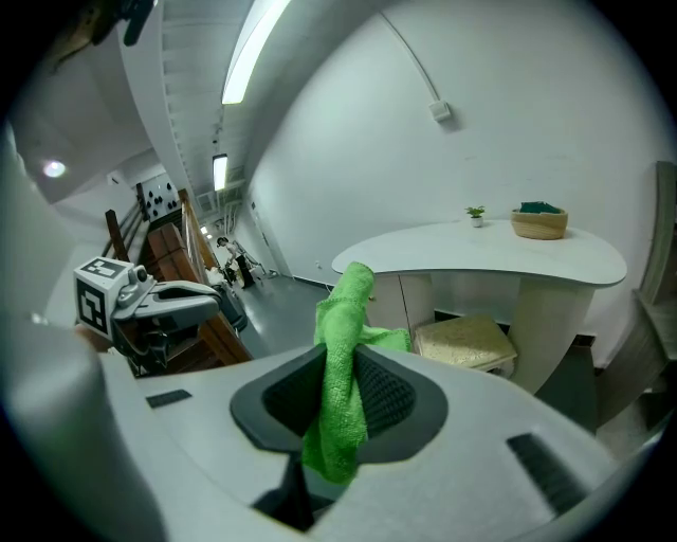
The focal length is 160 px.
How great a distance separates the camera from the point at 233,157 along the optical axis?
228.5 cm

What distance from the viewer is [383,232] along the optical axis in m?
1.186

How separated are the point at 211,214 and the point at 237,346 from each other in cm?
496.6

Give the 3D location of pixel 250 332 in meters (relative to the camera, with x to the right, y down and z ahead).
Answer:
(-1.209, 0.887, 1.905)

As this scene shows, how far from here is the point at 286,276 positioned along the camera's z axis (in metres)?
3.751

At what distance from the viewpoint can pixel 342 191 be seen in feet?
4.240

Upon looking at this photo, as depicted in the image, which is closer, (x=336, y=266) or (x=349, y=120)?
(x=336, y=266)

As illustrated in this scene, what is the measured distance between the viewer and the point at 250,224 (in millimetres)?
4242

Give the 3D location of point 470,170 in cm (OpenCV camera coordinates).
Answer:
(66.0, -48.8, 59.0)

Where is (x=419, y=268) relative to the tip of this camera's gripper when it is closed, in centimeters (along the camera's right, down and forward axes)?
(25.6, -5.1, 35.5)

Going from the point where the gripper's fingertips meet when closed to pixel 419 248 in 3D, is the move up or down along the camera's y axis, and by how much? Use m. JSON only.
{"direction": "up", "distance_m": 0.133}

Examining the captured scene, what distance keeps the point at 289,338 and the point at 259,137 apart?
283.7 centimetres

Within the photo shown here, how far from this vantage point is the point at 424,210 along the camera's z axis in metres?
0.875

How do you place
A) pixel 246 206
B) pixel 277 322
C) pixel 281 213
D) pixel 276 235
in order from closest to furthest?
pixel 277 322, pixel 281 213, pixel 276 235, pixel 246 206

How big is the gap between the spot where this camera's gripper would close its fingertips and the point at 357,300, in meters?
0.039

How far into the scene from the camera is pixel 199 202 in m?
2.923

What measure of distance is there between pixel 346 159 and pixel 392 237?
0.746m

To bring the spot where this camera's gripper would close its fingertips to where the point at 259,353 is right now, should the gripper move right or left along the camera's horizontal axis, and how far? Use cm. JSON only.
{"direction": "left", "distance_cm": 84.6}

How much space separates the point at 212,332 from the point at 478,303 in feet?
5.389

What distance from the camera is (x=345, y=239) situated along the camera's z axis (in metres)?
1.549

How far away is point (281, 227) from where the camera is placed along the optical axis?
259.5 cm

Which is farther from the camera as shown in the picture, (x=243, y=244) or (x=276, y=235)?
(x=243, y=244)

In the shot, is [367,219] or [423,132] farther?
[367,219]

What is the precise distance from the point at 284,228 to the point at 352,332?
270.4cm

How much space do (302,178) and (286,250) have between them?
5.206 ft

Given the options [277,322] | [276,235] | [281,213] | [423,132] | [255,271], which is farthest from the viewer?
[255,271]

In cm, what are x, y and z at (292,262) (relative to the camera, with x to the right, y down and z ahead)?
(-87.8, -10.9, 291.3)
